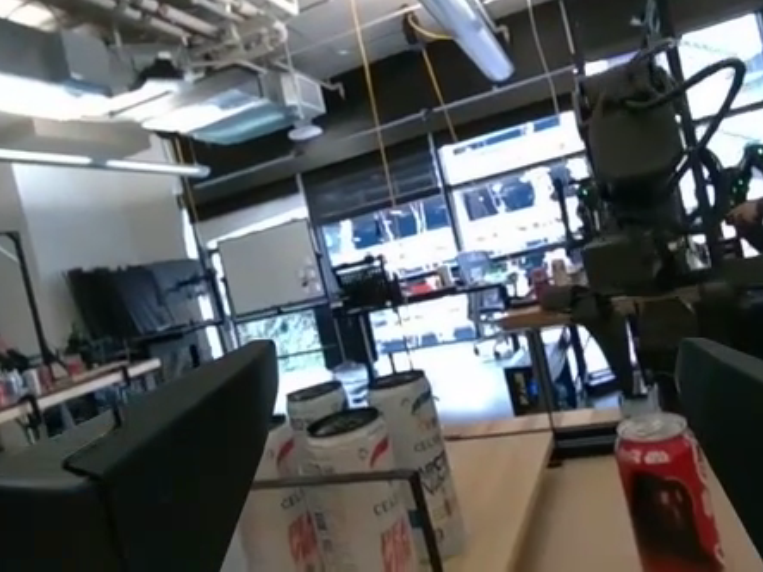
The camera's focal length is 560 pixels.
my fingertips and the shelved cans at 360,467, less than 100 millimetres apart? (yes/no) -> no
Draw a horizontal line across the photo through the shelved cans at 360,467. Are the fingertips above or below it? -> above
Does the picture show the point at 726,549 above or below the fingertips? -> below
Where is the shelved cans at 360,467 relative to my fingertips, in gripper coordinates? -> 54 millimetres to the left, 198 millimetres down and 208 millimetres forward
